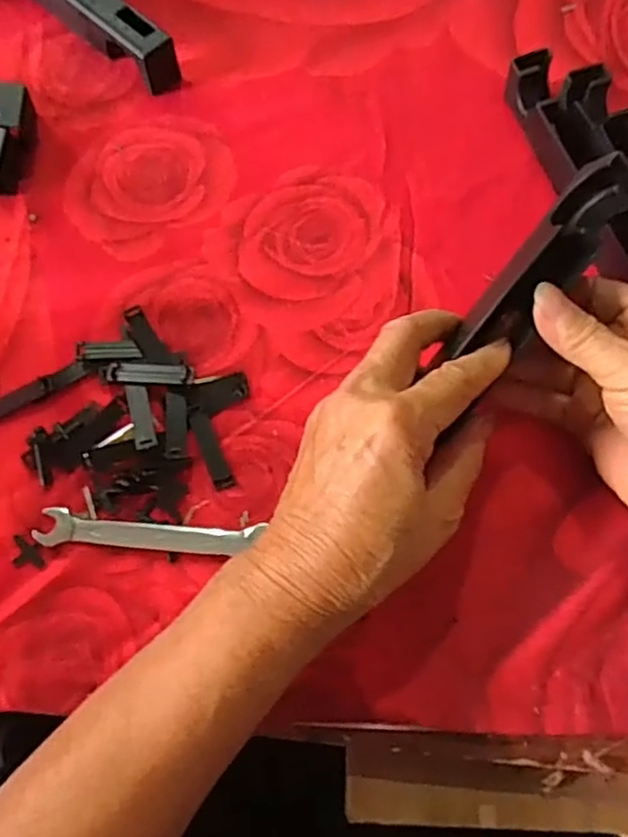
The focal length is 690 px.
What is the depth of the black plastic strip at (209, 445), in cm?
34.9
